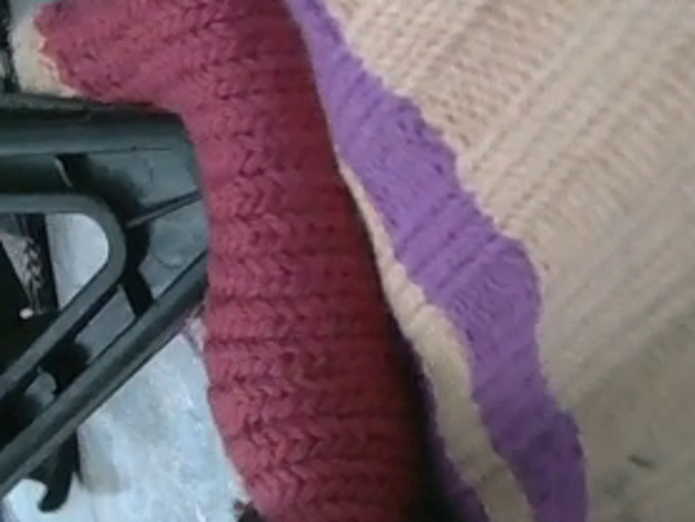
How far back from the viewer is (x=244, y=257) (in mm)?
88

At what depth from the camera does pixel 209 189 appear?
9.1cm

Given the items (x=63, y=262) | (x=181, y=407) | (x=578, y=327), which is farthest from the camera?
(x=63, y=262)

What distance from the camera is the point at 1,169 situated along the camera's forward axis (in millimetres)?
102

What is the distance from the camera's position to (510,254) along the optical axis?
7.6 centimetres

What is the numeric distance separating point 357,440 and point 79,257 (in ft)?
0.677

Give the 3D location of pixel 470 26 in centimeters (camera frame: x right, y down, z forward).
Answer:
(0.9, -1.8, 7.3)

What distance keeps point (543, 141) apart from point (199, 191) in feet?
0.128

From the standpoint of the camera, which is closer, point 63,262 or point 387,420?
point 387,420

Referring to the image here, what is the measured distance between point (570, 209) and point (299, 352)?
0.090ft

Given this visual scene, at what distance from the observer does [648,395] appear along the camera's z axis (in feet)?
0.223

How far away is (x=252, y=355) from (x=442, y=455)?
0.063ft

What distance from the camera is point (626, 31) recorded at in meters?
0.064

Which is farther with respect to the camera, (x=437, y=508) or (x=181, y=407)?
(x=181, y=407)

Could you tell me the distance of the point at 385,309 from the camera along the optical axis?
0.089m

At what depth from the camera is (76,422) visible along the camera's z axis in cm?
10.9

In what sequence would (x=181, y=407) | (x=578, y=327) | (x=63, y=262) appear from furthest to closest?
(x=63, y=262) > (x=181, y=407) > (x=578, y=327)

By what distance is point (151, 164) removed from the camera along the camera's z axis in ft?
0.321

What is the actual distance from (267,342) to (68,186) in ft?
0.099

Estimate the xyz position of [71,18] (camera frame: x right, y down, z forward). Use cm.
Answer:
(-3.0, -2.6, 10.3)

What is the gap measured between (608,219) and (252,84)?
0.037 metres

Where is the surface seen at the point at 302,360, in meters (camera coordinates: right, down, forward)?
(-0.004, 0.008, 0.085)
